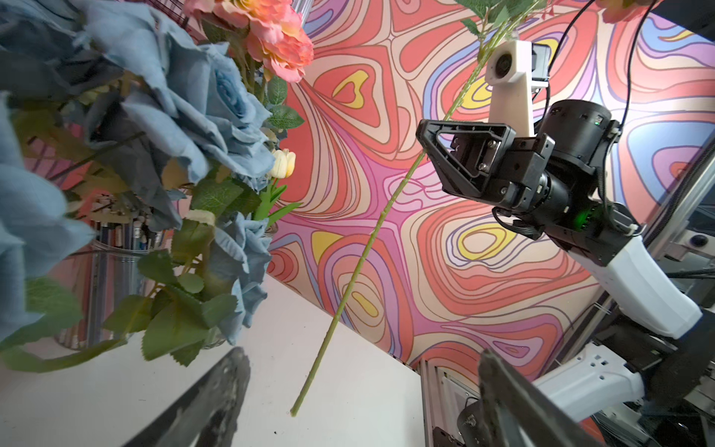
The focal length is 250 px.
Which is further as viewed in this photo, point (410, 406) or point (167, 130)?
point (410, 406)

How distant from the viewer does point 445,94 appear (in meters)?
0.631

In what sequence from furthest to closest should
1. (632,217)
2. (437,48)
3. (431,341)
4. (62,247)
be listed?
(431,341)
(437,48)
(632,217)
(62,247)

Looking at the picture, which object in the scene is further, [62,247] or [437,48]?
[437,48]

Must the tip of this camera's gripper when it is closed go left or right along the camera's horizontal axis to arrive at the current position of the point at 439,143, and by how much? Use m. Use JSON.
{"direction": "right", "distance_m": 0.075}

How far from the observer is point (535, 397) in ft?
0.223

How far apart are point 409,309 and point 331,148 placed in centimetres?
48.2

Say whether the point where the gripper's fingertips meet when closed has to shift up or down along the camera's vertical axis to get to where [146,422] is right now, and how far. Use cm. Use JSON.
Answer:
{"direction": "down", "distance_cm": 17.5}

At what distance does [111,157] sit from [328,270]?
0.621m

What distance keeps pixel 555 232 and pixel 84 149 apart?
1.478 ft

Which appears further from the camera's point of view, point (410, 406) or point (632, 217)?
point (410, 406)

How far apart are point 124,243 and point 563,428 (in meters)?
0.417

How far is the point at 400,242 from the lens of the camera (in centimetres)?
68.7

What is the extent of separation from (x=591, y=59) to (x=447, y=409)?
2.686 feet

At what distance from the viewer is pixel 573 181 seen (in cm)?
29.1

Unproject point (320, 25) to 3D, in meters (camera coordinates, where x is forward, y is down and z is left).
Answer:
(0.690, -0.501, 0.105)

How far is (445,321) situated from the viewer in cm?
69.0

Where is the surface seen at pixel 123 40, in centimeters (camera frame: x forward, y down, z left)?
(9.5, -6.4, 9.0)

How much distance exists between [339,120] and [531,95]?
530 mm

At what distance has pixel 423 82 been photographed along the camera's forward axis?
641mm

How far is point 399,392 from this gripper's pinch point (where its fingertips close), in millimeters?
553

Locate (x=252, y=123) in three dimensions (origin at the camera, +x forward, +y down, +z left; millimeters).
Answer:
(144, -52, 61)

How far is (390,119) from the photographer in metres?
0.665

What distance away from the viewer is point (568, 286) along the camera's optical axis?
62.6 cm

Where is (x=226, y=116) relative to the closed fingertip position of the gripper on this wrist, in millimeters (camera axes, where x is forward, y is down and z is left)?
(27, -98, 65)

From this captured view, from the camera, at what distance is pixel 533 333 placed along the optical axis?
653 mm

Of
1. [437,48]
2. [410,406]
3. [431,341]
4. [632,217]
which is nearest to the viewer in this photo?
[632,217]
